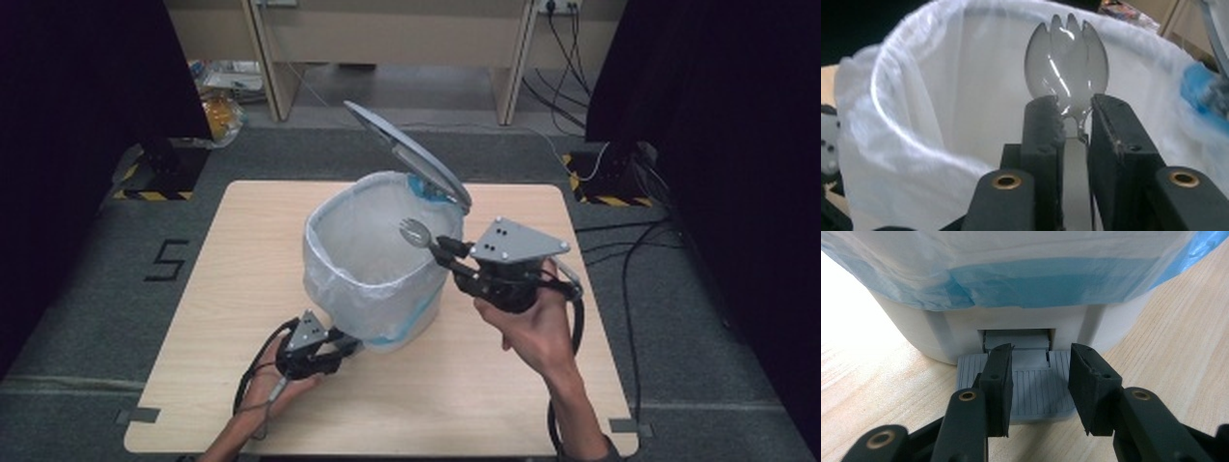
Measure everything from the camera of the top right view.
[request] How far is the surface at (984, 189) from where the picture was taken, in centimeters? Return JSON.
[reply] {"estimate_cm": 6.7}
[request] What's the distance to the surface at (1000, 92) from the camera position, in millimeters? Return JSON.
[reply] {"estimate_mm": 331}
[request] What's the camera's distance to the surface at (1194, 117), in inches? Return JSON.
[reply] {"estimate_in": 8.2}
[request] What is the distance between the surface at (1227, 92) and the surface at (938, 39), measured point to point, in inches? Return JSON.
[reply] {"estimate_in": 7.5}
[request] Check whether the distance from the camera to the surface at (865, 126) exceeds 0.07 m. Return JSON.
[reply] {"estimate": true}
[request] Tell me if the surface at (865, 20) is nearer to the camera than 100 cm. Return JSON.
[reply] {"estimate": false}
